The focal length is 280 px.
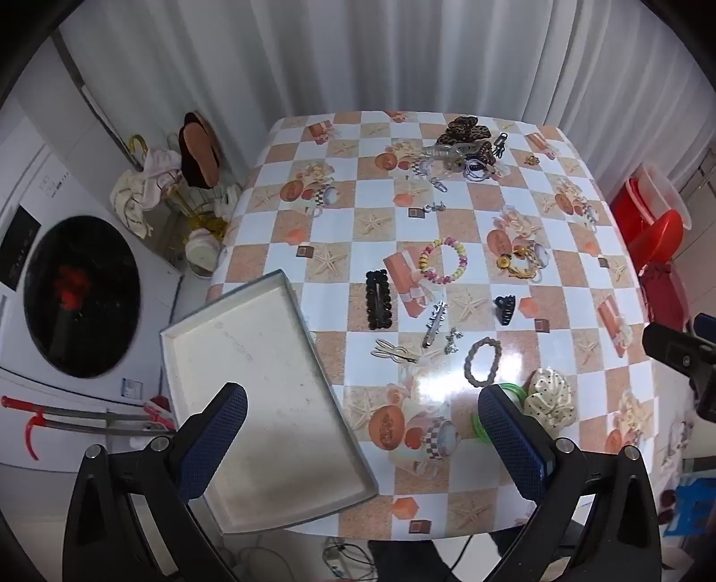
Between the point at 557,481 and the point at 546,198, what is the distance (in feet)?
1.680

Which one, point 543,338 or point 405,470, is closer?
point 405,470

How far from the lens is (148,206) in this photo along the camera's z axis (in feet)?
1.952

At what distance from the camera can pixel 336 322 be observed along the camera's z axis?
0.343m

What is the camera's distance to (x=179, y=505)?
43 mm

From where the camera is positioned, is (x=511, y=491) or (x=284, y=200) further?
(x=284, y=200)

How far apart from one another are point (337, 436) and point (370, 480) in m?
0.065

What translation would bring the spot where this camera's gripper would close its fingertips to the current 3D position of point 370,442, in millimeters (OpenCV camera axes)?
(11, 122, 156)

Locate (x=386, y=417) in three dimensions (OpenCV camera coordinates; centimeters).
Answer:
(2.9, 12.7, 29.7)

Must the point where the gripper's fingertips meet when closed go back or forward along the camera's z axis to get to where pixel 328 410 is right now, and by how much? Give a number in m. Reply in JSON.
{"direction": "forward", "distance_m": 0.170}

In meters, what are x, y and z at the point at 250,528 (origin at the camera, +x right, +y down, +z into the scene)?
(-0.129, 0.261, 0.225)

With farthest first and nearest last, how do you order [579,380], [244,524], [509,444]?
[579,380] → [244,524] → [509,444]

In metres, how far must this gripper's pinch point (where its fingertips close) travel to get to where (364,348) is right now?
0.199

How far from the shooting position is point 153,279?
842 millimetres

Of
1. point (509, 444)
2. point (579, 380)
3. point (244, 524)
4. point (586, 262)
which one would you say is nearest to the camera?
point (509, 444)

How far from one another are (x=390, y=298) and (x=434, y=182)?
0.739ft

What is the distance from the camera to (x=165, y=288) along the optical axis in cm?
92.3

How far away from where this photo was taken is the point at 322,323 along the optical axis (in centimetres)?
34.5

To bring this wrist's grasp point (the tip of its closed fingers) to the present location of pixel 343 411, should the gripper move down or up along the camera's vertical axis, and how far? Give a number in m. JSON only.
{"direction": "down", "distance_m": 0.086}

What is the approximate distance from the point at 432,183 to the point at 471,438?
0.386m

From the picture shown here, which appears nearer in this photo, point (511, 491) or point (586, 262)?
point (511, 491)

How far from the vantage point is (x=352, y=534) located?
0.242 meters

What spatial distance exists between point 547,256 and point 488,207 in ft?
0.410

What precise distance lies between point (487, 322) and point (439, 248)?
12.2 centimetres

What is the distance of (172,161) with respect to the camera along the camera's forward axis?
25.66 inches

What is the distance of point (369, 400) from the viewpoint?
0.305 m

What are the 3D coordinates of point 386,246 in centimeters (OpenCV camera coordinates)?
(3.5, -8.2, 37.9)
